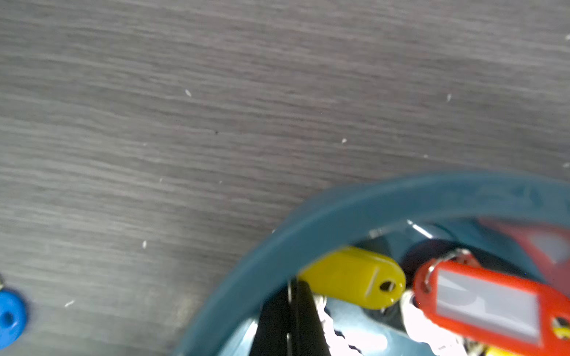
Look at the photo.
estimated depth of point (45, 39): 9.4 cm
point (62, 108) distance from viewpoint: 9.8 cm
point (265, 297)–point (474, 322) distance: 6.9 cm
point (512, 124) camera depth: 9.6 cm
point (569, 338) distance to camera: 8.1 cm
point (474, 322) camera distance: 8.4 cm
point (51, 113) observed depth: 9.8 cm
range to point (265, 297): 8.6 cm
